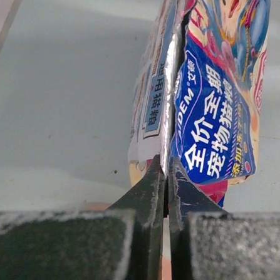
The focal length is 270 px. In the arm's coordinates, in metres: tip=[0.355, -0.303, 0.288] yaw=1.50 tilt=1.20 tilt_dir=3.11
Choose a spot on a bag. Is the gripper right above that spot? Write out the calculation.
Bag: at (216, 104)
Where the gripper would land: (189, 197)
Error right in the image ≈ 0.034 m
Error up in the image ≈ 0.058 m
Image right, in the arm's axes = (cos(yaw), sin(yaw)) = (cos(1.50), sin(1.50)) = (0.071, 0.997)
Image up, in the arm's axes = (-sin(yaw), cos(yaw)) = (-0.997, 0.071)
Move = error right × image right + error up × image up = 0.034 × (0.071, 0.997) + 0.058 × (-0.997, 0.071) = (-0.055, 0.038) m
Target = tip + move = (0.355, -0.303) + (-0.055, 0.038) = (0.300, -0.265) m
Distance to move = √((-0.055)² + 0.038²) = 0.067 m
Lined up (within 0.02 m)? 0.067 ≥ 0.02, so no
